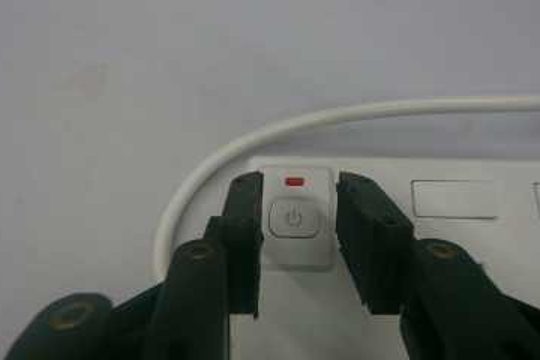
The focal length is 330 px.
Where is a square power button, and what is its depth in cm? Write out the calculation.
Position in the image: (294, 215)
Edge pixels: (269, 219), (318, 219)
Size in pixels = 318 - 269 = 49 px
Real size ≈ 1.8 cm
Distance from the camera = focal length × real size / size in pixels = 330 × 1.8 / 49 = 12.1 cm
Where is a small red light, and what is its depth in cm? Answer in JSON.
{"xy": [291, 182], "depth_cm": 12.2}
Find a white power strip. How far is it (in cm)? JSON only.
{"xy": [506, 207], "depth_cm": 11.7}
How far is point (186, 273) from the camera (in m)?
0.07
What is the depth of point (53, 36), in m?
0.18
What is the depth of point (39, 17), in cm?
18.5
